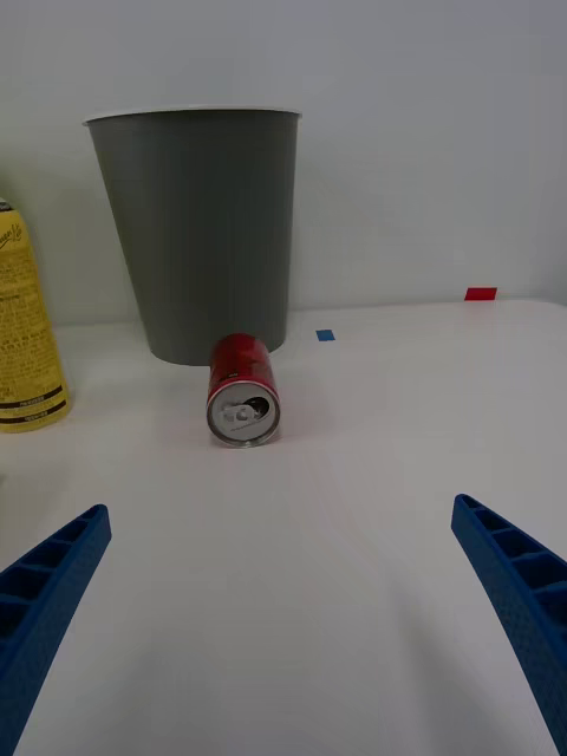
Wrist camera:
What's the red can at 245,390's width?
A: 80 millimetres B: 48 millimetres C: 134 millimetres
B
